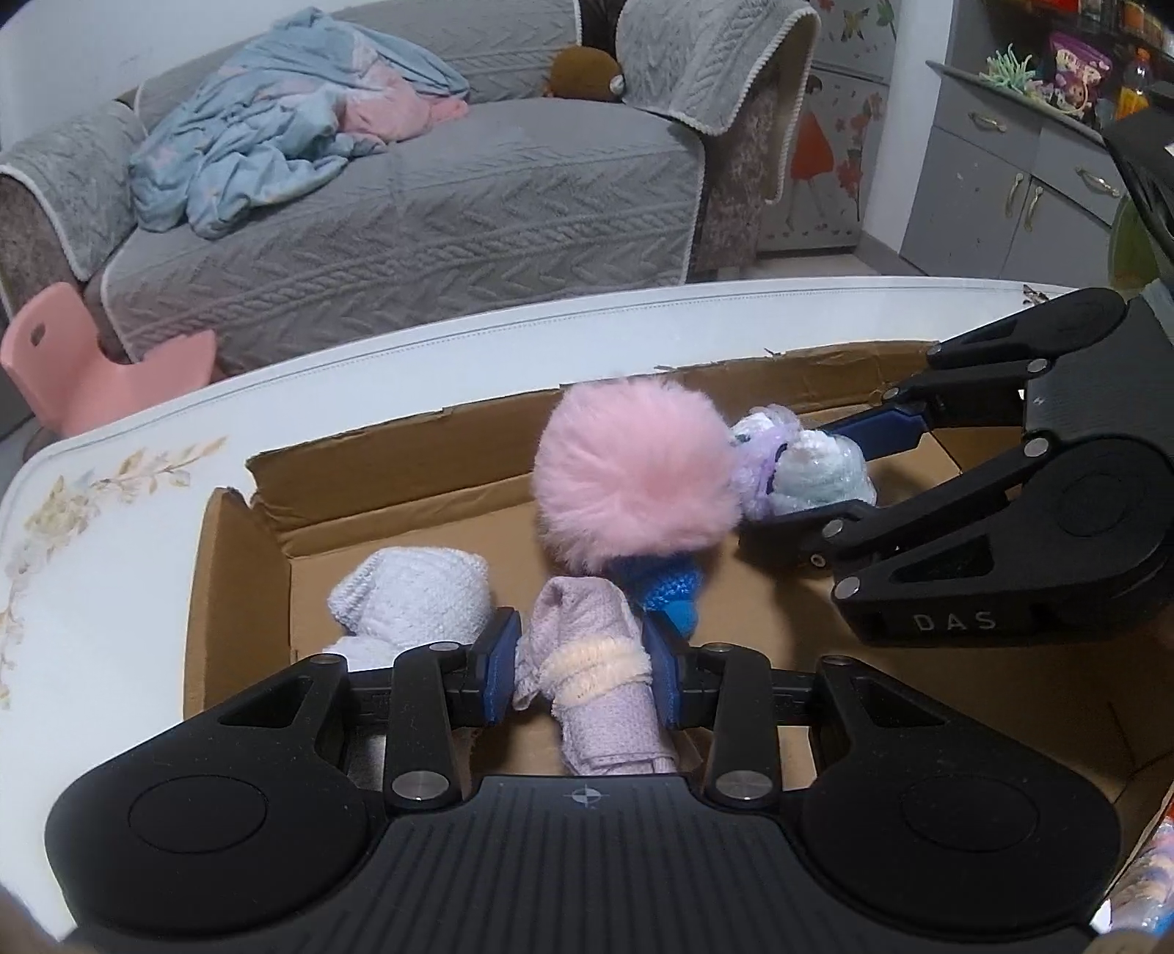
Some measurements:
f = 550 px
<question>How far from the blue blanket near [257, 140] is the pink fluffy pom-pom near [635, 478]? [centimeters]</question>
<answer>102.5 cm</answer>
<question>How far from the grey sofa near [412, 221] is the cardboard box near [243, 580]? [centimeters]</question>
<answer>82.9 cm</answer>
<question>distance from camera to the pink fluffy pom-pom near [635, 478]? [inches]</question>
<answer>6.1 in</answer>
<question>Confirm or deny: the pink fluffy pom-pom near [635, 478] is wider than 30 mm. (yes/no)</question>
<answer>yes</answer>
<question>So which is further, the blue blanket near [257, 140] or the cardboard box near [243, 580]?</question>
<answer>the blue blanket</answer>
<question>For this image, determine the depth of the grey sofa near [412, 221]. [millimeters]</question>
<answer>802 mm</answer>
